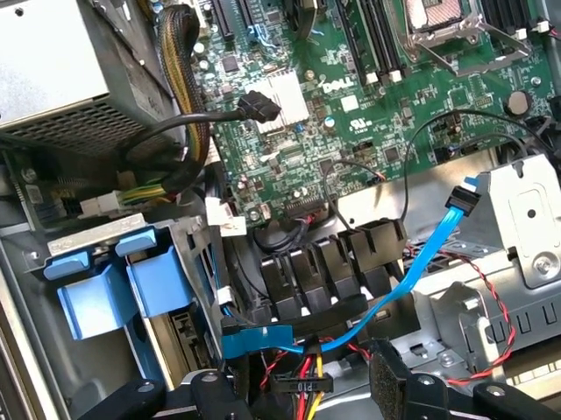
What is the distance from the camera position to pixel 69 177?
7.70 inches

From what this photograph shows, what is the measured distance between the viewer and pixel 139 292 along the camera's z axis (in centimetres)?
15.8

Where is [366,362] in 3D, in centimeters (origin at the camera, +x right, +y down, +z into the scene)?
(5.4, 9.2, 21.1)

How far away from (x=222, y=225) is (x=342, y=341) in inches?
4.26

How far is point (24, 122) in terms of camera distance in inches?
5.62

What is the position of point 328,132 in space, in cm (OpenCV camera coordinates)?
(4.2, -7.1, 29.8)

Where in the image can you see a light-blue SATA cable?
[419, 262]

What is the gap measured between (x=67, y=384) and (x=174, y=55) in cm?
18.4

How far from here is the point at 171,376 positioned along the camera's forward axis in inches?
6.55

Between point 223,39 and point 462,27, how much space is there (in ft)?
0.679

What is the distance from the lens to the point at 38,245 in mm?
167

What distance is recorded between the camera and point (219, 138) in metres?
0.292

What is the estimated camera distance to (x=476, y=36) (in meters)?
0.303

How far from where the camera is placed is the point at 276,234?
0.304m

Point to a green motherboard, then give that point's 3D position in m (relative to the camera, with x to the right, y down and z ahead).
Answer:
(351,113), at (0.062, -0.088, 0.299)

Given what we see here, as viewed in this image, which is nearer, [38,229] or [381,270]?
[38,229]

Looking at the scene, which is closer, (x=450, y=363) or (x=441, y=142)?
(x=450, y=363)

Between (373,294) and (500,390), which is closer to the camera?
(500,390)

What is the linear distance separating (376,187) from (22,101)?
0.264 meters
